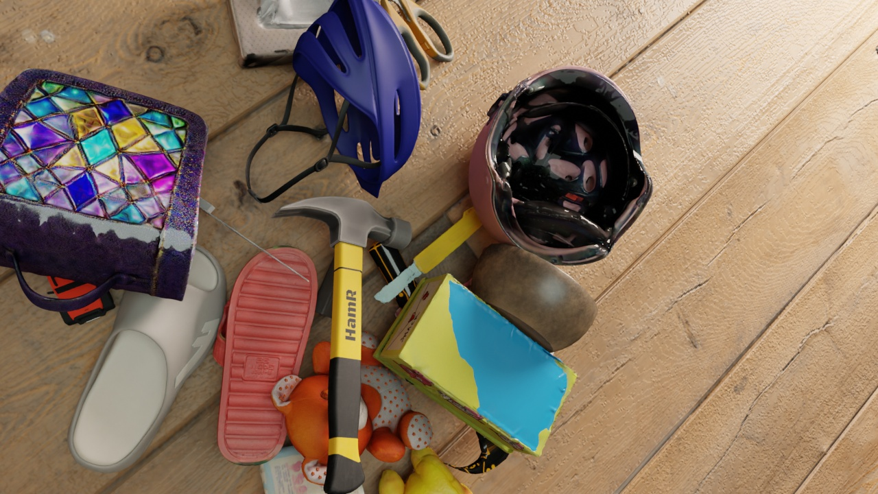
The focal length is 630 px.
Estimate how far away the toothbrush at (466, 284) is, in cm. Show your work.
Edge pixels: (394, 314), (472, 282)
Physical size across the line of sight ≈ 11.2 cm
Size in pixels = √((472 − 394)² + (314 − 282)²) = 84 px
Distance = focal length × physical size ÷ size in pixels = 630 × 11.2 ÷ 84 = 84.0 cm
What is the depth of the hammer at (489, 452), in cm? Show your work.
Edge pixels: (371, 246), (488, 472)
Physical size across the line of sight ≈ 32.0 cm
Size in pixels = √((488 − 371)² + (472 − 246)²) = 254 px
Distance = focal length × physical size ÷ size in pixels = 630 × 32.0 ÷ 254 = 79.4 cm
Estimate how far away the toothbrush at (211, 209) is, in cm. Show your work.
Edge pixels: (199, 199), (306, 281)
Physical size across the line of sight ≈ 15.2 cm
Size in pixels = √((306 − 199)² + (281 − 199)²) = 135 px
Distance = focal length × physical size ÷ size in pixels = 630 × 15.2 ÷ 135 = 70.9 cm
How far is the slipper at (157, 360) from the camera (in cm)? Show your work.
Edge pixels: (197, 247), (105, 472)
Physical size across the line of sight ≈ 26.2 cm
Size in pixels = √((197 − 105)² + (472 − 247)²) = 243 px
Distance = focal length × physical size ÷ size in pixels = 630 × 26.2 ÷ 243 = 67.9 cm
